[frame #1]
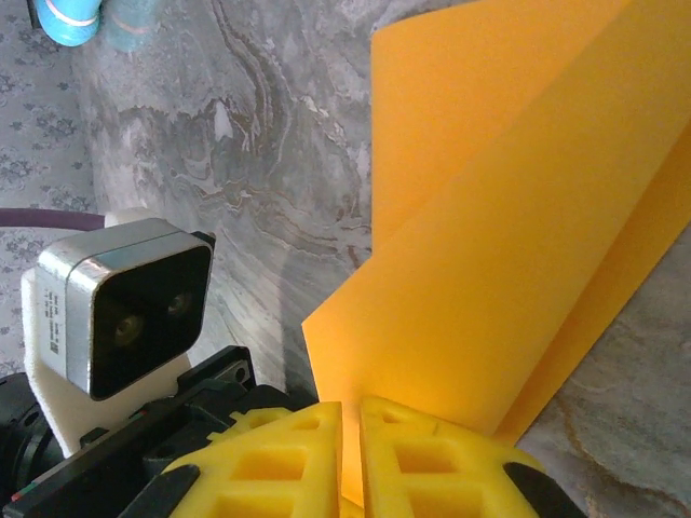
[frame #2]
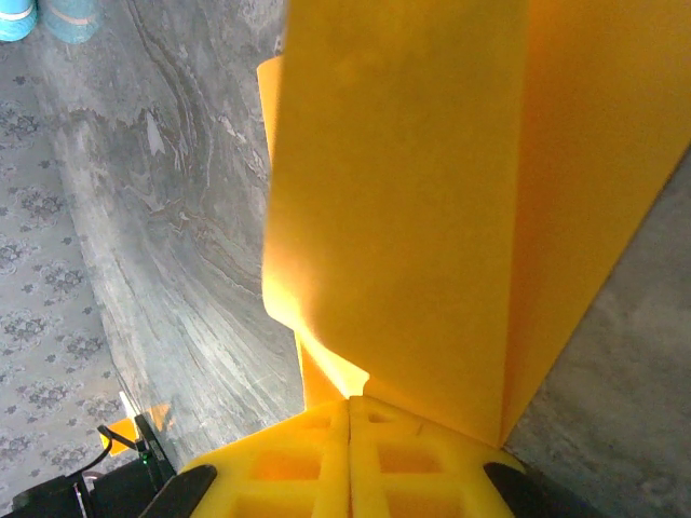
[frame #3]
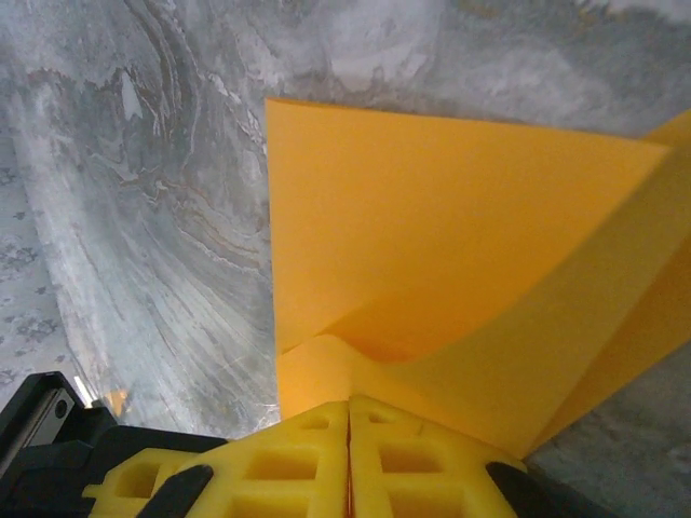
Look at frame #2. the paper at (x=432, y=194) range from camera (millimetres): 64
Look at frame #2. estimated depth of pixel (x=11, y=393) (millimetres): 620
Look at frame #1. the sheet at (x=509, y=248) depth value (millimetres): 75
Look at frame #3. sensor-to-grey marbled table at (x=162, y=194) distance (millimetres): 161
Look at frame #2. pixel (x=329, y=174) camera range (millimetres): 82
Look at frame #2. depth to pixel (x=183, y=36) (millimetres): 125
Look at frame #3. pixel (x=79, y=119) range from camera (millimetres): 236
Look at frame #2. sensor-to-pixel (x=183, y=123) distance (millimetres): 144
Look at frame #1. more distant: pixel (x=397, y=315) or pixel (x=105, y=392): pixel (x=105, y=392)
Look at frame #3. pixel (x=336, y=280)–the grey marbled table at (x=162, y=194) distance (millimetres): 104
